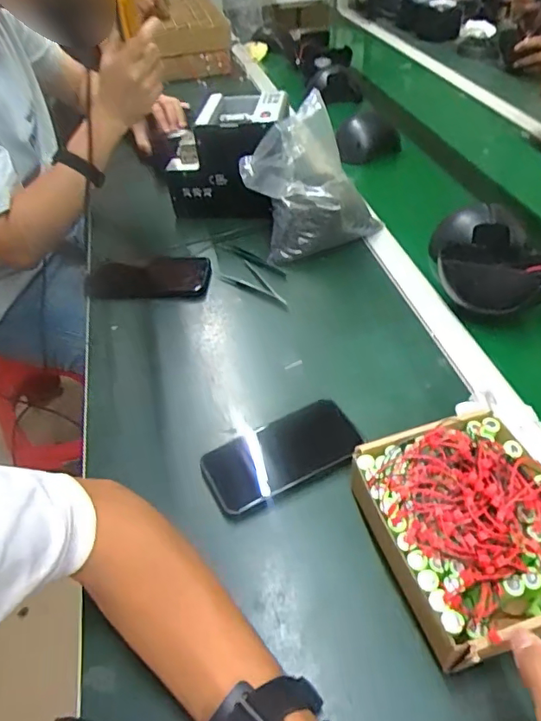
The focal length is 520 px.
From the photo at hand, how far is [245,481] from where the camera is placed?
46.5cm

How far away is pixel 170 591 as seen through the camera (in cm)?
34.1

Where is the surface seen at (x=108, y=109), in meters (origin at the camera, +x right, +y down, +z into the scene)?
(-0.263, -0.408, 0.845)

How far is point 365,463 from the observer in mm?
426

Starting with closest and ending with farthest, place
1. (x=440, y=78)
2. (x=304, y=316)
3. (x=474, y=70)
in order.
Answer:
(x=304, y=316), (x=474, y=70), (x=440, y=78)

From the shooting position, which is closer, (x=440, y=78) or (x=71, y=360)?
(x=71, y=360)

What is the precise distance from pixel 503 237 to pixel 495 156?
102.4 cm

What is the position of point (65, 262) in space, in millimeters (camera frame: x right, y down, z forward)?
(-398, -190, 1009)

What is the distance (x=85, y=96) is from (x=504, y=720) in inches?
46.26

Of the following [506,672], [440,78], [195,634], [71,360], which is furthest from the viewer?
[440,78]

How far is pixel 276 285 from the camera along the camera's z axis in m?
0.708

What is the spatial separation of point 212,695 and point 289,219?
0.568 m

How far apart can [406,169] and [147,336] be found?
616mm

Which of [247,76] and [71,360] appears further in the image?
[247,76]

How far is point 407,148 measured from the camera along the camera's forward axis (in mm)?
953

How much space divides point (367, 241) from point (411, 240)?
299 mm

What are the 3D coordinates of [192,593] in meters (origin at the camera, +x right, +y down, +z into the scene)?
(-0.052, 0.154, 0.344)

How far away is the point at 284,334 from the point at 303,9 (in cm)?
205.8

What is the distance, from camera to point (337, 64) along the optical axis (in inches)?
48.86

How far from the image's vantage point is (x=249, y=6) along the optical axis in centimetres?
214.7

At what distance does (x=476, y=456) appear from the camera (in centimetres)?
40.4

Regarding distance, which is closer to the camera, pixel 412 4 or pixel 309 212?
pixel 309 212

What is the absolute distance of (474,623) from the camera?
1.086 ft
